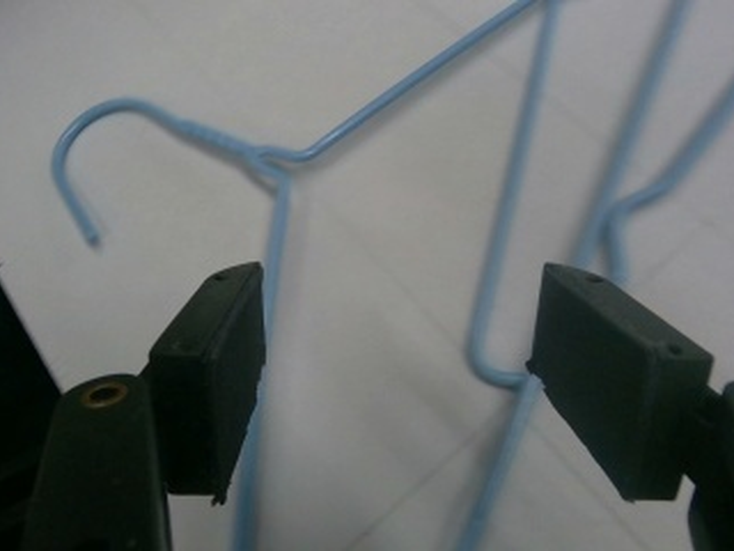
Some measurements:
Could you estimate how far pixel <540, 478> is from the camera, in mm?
roughly 144mm
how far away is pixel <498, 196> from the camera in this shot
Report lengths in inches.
roughly 7.0in
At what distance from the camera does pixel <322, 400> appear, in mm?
roughly 156mm
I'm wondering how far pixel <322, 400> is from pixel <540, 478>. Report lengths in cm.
roughly 6.8cm
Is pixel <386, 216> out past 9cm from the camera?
yes
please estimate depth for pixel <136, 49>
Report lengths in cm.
roughly 21.3cm
